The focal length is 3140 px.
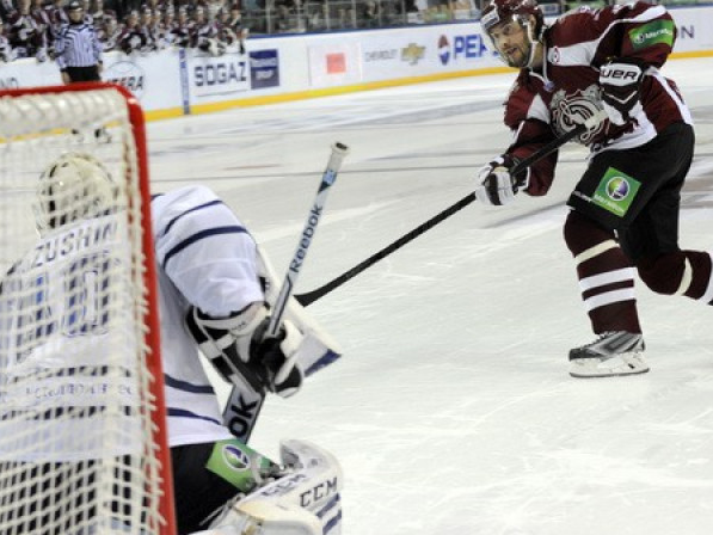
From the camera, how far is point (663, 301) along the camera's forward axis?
10772mm

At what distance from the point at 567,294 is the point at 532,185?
6.83 feet

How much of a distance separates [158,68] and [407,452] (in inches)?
1005

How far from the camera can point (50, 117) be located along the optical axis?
3942mm

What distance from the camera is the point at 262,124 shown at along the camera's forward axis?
29.6 m

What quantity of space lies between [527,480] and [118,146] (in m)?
2.95

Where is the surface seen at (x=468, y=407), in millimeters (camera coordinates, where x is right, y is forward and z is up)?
(295, 8265, -369)

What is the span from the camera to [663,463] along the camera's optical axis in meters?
6.97

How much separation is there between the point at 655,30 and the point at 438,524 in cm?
265

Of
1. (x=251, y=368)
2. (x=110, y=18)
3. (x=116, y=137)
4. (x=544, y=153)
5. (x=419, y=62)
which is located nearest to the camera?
(x=116, y=137)

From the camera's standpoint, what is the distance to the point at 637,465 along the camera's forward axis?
6968 mm

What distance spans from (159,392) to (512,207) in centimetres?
1171

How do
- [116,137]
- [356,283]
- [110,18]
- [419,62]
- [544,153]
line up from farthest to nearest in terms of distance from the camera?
[419,62] → [110,18] → [356,283] → [544,153] → [116,137]

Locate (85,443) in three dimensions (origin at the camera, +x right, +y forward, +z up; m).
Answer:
(-0.39, 4.52, -0.25)

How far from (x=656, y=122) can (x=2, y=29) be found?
2122 centimetres

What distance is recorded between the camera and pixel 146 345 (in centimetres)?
413

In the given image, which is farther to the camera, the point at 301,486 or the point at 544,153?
the point at 544,153

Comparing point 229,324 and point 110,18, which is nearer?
point 229,324

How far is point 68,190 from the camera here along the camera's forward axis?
448 cm

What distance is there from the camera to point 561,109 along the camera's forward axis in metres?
8.98

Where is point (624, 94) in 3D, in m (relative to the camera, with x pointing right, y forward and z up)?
(0.72, 8.49, 0.47)

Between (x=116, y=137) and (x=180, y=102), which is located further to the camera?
(x=180, y=102)

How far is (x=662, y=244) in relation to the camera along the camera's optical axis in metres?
8.98
